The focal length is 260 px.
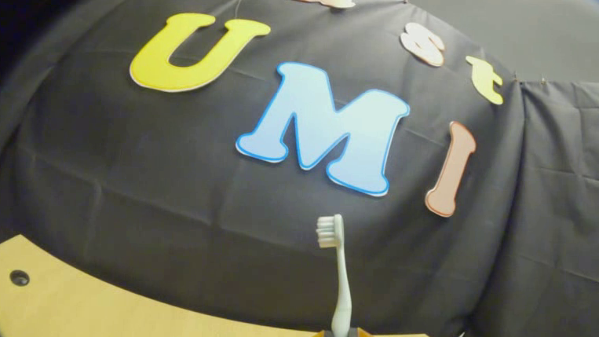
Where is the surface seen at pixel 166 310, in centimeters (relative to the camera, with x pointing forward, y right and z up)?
(42.2, -32.1, -32.8)

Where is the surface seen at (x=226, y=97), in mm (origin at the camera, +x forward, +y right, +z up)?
(633, -197, 220)

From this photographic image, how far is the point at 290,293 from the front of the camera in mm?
588

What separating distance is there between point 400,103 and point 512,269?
841mm

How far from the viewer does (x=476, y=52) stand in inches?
37.36

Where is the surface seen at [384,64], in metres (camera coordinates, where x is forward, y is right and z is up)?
(0.797, 0.274, 0.439)

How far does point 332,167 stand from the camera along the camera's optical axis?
669 millimetres

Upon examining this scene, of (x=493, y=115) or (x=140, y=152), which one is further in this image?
(x=493, y=115)

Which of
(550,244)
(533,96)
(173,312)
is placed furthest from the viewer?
(533,96)

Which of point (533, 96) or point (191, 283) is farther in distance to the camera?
point (533, 96)

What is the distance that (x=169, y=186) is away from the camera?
56.2 centimetres

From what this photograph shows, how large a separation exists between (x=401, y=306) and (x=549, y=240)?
66.9 cm

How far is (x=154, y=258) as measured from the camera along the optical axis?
0.519 m

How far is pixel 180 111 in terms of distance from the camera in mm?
596

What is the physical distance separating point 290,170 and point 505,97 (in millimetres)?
1167

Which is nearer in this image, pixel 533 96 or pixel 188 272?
pixel 188 272

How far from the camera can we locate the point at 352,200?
67.6cm

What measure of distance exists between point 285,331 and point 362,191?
477 mm

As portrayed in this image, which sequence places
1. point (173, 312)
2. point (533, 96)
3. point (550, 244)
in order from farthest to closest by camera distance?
1. point (533, 96)
2. point (550, 244)
3. point (173, 312)

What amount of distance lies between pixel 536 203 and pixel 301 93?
1.019 m

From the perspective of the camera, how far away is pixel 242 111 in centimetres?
63.9

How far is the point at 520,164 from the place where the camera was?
32.77 inches

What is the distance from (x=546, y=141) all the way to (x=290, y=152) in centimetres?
114.0
